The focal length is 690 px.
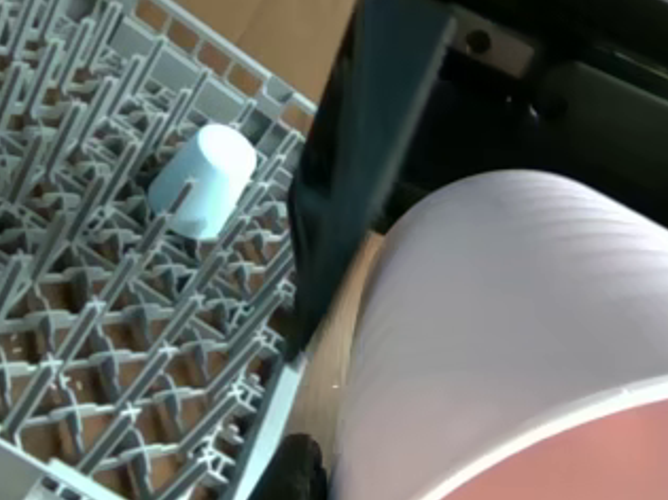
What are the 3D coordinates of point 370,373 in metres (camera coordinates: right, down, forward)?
(0.005, 0.016, 0.088)

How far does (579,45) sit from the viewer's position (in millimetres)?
163

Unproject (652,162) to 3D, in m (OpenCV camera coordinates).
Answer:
(0.074, -0.020, 0.158)

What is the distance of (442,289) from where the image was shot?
0.093m

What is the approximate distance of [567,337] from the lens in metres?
0.067

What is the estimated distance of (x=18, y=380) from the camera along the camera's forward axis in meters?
0.462

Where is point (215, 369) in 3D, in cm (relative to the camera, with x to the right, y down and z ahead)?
(-9.6, 9.6, 56.0)

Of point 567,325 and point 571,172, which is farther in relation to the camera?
point 571,172

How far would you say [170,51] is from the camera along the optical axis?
713mm

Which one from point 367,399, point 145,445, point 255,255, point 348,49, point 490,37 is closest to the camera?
point 367,399

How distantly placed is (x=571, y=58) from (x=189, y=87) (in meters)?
0.615

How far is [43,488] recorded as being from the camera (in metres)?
0.365

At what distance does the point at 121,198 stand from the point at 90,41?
19.1 centimetres

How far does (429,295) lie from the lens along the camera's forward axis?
0.307ft

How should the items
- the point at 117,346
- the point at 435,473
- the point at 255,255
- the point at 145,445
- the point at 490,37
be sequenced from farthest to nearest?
the point at 255,255, the point at 117,346, the point at 145,445, the point at 490,37, the point at 435,473

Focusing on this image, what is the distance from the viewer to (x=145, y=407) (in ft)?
1.652

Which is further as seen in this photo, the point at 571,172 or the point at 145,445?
the point at 145,445

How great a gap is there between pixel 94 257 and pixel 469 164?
0.444 m

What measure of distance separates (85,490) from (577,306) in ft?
1.112

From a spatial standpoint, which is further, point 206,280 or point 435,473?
point 206,280

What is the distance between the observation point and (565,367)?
0.206 ft

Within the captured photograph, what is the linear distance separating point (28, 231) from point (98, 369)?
4.75 inches
